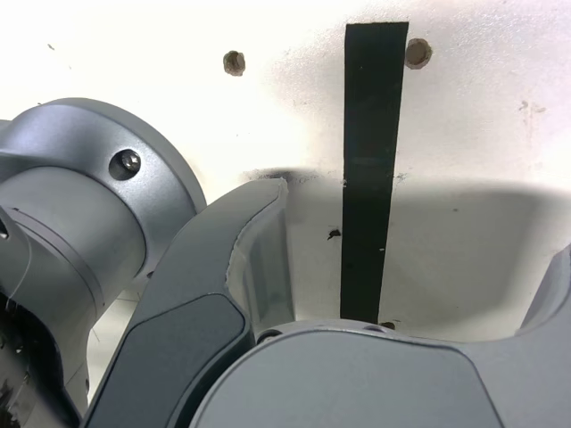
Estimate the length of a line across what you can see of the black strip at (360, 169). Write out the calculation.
True span ≈ 2.0 cm
Opposite edges: (343, 168), (394, 173)
Span in pixels = √((394 - 343)² + (173 - 168)²) = 51 px
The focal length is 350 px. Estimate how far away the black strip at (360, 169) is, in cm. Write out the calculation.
Distance from the camera = focal length × true span / span in pixels = 350 × 2.0 / 51 = 13.7 cm
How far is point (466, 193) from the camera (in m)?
0.137
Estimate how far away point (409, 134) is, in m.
0.130
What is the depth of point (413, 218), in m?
0.148
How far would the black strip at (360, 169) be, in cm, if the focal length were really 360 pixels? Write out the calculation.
Distance from the camera = focal length × true span / span in pixels = 360 × 2.0 / 51 = 14.1 cm
